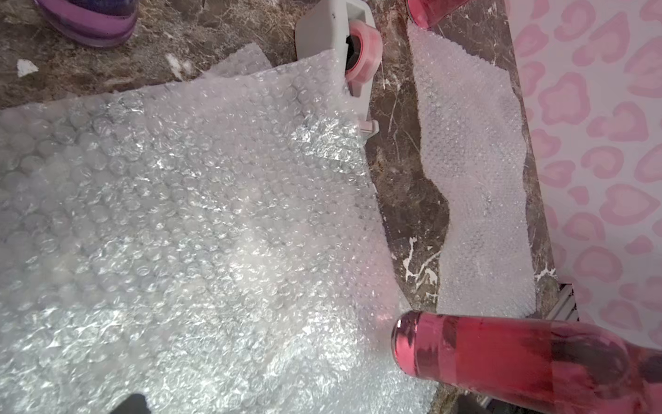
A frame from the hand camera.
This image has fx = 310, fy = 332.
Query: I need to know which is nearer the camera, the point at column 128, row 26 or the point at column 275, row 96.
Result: The point at column 128, row 26.
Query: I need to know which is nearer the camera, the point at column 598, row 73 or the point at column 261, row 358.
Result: The point at column 261, row 358.
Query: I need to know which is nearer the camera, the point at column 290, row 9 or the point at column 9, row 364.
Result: The point at column 9, row 364.
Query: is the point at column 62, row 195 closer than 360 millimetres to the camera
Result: Yes.
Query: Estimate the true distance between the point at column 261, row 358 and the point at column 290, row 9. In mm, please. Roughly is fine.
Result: About 287 millimetres.
